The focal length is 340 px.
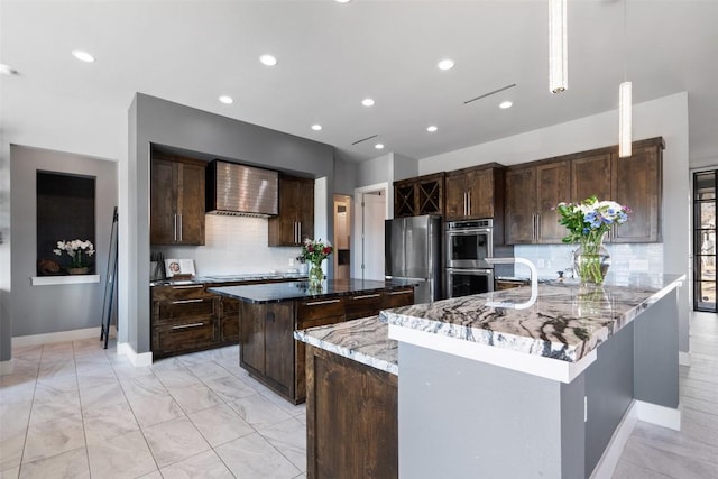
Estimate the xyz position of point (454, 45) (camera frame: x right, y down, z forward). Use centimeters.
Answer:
(78, -158, 274)

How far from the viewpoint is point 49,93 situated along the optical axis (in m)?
3.62

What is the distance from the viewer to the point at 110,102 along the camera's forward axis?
3.82 m

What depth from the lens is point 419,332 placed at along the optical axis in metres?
0.90

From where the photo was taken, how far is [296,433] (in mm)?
2268

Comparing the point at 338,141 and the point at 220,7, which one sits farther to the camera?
the point at 338,141

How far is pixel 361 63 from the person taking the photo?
302cm

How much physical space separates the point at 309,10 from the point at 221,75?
1.31 metres

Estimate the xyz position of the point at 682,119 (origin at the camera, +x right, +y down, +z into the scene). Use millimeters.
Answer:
(3477, -1290, 3607)

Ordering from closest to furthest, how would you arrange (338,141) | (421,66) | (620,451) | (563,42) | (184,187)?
1. (563,42)
2. (620,451)
3. (421,66)
4. (184,187)
5. (338,141)

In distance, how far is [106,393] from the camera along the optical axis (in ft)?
9.56

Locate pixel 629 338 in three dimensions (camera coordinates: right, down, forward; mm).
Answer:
(1907, 695, 2363)

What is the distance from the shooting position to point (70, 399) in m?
2.78

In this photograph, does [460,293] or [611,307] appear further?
[460,293]

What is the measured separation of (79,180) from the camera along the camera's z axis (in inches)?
195

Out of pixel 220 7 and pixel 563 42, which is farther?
pixel 220 7

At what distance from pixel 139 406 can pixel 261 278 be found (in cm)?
206

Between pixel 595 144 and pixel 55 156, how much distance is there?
699 cm

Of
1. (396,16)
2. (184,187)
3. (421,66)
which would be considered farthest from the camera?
(184,187)

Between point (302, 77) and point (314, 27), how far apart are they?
76 cm

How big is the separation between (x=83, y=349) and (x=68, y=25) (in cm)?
363

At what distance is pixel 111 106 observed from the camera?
3.91 meters

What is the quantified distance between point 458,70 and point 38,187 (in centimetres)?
570
